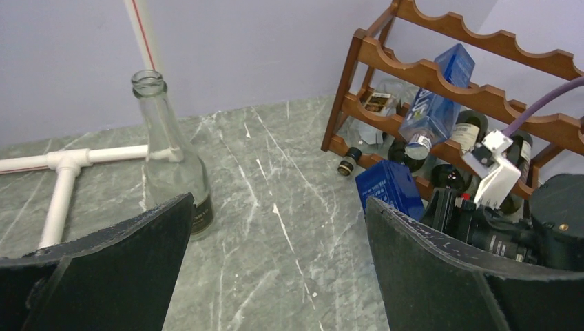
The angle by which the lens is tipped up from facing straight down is 38 deg.
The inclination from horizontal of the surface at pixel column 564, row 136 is 83 deg.
